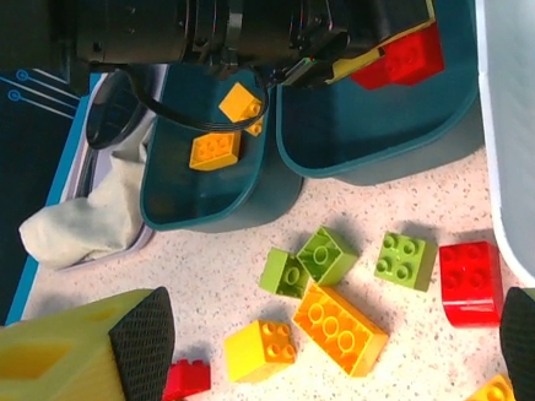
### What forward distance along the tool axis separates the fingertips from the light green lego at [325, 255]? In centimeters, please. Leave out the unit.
21.5

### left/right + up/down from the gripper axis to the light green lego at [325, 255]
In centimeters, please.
left: 0.5, down: 16.9

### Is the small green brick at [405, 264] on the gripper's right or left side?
right

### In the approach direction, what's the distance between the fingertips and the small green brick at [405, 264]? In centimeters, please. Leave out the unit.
17.3

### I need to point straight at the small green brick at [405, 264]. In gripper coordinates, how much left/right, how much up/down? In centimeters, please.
right: 4.7, down: 14.0

